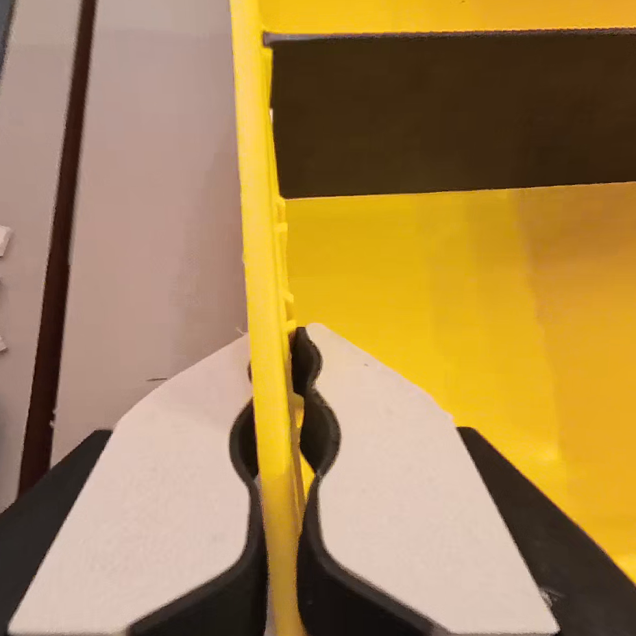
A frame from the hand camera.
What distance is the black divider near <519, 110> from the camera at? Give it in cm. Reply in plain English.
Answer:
That's 18.5cm.
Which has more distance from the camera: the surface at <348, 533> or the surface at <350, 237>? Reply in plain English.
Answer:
The surface at <350, 237> is deeper.
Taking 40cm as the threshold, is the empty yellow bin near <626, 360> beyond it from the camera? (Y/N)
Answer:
N
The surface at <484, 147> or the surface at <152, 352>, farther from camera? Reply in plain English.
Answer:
The surface at <152, 352> is farther.
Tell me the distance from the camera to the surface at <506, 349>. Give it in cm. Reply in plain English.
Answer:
20.3cm from the camera.
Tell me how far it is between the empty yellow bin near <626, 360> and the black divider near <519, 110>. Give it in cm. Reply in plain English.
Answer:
About 9.7cm.
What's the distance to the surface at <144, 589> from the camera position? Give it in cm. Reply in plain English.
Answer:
I'd say 6.3cm.
